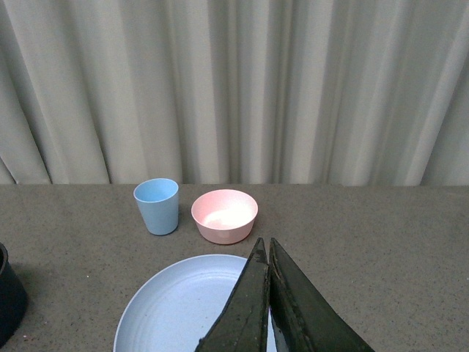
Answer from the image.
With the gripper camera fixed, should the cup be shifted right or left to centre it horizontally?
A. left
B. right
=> B. right
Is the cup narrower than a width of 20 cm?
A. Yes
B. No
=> A. Yes
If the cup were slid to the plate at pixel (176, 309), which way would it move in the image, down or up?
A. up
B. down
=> B. down
